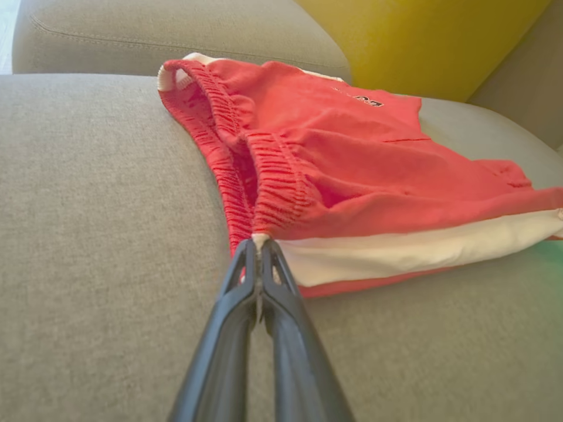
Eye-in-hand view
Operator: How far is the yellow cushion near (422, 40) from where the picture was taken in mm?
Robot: 545
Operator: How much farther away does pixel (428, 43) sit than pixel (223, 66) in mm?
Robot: 334
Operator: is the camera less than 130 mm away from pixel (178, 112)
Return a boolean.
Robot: False
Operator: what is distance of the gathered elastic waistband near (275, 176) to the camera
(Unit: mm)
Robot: 122
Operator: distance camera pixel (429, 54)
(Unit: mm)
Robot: 569
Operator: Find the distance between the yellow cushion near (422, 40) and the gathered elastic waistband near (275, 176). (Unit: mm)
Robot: 577
